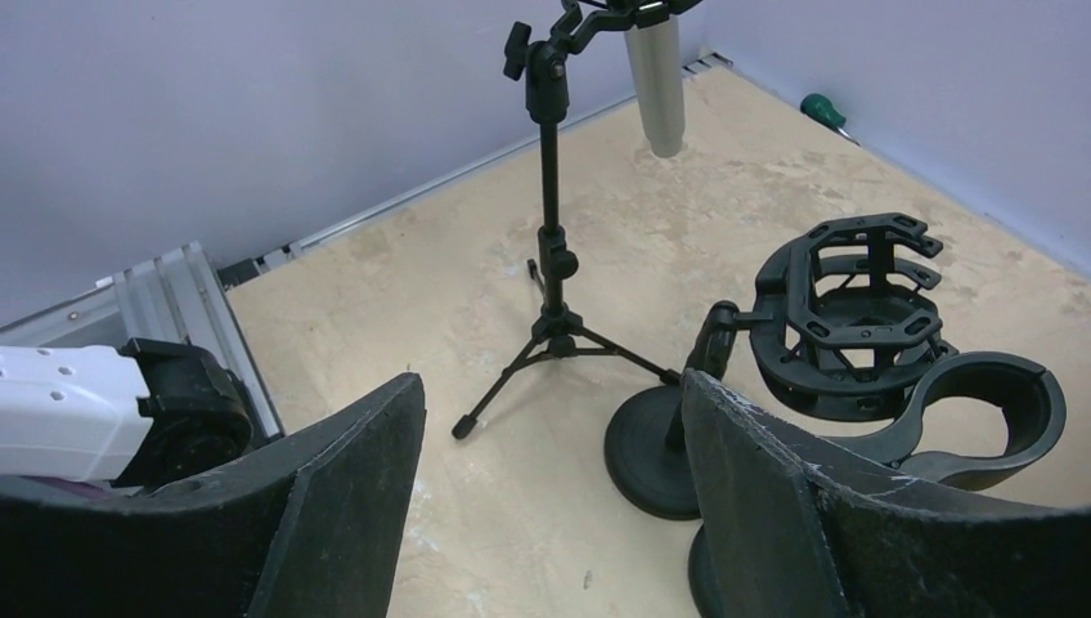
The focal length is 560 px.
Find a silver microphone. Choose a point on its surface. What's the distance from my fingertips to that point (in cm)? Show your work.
Where the fingertips would meet: pixel (548, 415), depth ≈ 14.8 cm
Silver microphone: pixel (652, 45), depth ≈ 30.7 cm
Forward = object depth − fingertip depth = 30.7 − 14.8 = 15.9 cm
Right of the fingertips ≈ 5.5 cm
Down from the fingertips ≈ -17.6 cm
Total distance = √(forward² + right² + down²) = √(15.9² + 5.5² + (-17.6)²) = 24.3 cm
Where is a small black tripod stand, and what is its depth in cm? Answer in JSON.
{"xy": [539, 57], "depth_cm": 28.0}
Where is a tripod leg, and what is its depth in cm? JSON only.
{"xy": [467, 421], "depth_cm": 45.8}
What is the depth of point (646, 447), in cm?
43.9
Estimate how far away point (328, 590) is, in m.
0.084
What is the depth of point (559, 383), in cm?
49.4
